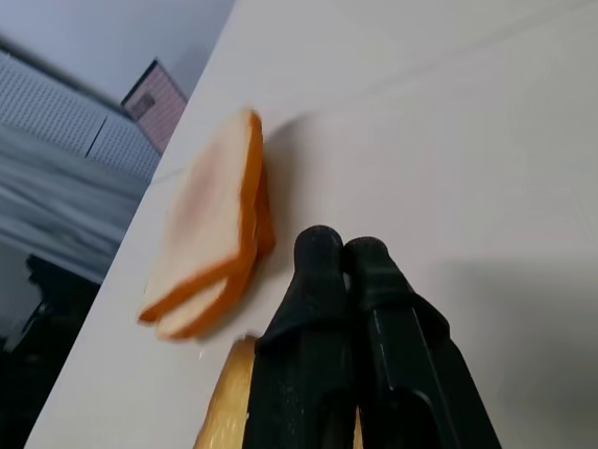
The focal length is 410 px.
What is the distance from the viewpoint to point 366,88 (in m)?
0.232

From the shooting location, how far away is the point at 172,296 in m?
0.234

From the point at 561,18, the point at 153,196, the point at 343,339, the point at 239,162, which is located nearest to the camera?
the point at 343,339

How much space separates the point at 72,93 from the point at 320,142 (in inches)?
48.26

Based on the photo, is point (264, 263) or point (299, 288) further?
point (264, 263)

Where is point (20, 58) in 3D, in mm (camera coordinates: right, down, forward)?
(-782, -465, 1136)

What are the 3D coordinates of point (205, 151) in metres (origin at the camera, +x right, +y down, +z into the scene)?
(-0.066, -0.051, 0.289)

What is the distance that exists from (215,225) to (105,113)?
121.9cm

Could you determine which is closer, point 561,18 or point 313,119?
point 561,18

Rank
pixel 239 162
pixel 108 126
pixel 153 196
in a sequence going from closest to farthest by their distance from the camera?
pixel 239 162 < pixel 153 196 < pixel 108 126

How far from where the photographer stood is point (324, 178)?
22.8cm

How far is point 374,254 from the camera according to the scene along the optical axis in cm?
8.5

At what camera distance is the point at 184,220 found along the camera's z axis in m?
0.264

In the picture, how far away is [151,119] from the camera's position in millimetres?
1009

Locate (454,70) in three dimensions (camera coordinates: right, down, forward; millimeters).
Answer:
(69, -69, 182)

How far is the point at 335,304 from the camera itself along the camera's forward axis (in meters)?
0.066

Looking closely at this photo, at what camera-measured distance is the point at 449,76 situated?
18.2cm

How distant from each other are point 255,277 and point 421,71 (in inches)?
5.60

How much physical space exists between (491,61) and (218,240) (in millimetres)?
151

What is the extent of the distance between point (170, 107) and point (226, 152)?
0.720 metres

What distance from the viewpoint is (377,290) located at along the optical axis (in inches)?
2.74

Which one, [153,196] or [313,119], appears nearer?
[313,119]

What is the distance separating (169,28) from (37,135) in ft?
2.021
